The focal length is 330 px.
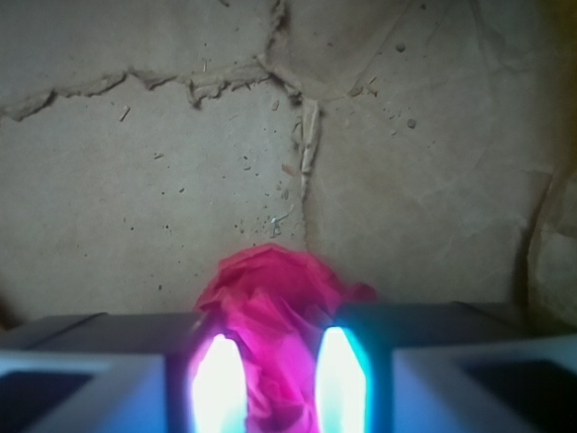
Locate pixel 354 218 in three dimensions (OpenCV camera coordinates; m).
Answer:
(0.018, 0.001, 0.088)

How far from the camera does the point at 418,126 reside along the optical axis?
0.09 m

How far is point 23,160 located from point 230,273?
6.3 cm

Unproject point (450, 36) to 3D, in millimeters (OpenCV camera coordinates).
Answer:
(45, -49, 88)

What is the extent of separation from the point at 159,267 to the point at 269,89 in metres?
0.06

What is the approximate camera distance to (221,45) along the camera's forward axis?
0.08m

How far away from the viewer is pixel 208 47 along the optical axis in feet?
0.28

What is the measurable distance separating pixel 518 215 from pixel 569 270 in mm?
22

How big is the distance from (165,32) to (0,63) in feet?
0.15

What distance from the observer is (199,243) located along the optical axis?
0.286 ft

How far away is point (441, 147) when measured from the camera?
91 millimetres

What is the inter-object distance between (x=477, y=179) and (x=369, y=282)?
42mm

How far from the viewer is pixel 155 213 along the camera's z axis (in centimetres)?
8.5

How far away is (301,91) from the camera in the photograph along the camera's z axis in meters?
0.09

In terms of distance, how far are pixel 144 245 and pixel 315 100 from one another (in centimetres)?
6.0

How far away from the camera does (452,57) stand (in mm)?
89

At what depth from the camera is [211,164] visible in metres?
0.09

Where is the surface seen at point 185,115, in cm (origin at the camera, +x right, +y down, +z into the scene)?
(-2.7, -2.7, 8.4)
